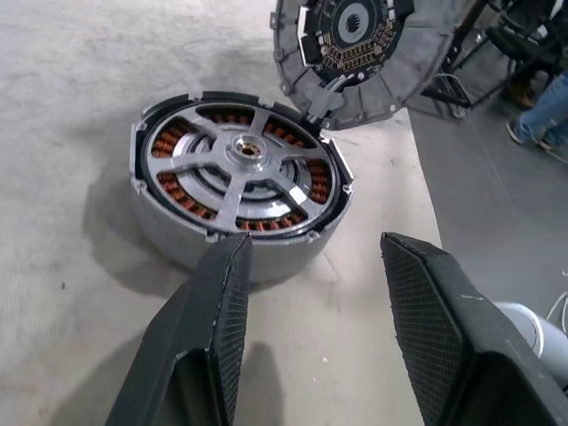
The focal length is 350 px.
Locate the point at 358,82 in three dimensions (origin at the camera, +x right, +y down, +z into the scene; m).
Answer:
(0.031, -0.056, 0.147)

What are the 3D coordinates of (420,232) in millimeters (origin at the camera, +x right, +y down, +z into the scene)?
(72, 10, 185)

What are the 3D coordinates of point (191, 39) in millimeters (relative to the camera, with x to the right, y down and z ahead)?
(-68, -129, 255)

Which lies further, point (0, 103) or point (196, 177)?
point (0, 103)

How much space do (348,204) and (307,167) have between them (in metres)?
0.03

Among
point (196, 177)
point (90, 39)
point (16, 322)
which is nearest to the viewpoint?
point (16, 322)

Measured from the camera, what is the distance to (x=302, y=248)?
0.13m

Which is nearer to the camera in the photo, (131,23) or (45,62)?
(45,62)

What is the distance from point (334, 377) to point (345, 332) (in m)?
0.02

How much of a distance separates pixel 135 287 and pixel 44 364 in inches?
1.32

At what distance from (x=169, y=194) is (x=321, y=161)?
0.07 m

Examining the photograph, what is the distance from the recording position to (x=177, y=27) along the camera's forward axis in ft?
0.86

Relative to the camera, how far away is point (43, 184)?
0.14 m

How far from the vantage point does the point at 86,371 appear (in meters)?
0.10

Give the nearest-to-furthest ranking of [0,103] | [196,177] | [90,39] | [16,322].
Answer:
[16,322], [196,177], [0,103], [90,39]

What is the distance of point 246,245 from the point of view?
114 mm

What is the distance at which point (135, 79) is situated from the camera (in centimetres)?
20.5

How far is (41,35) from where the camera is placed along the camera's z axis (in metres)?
0.20

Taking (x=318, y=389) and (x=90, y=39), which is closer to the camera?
(x=318, y=389)

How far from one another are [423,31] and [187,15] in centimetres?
22.1

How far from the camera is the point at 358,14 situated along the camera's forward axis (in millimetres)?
140

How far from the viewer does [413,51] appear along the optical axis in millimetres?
131

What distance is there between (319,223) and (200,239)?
0.151ft
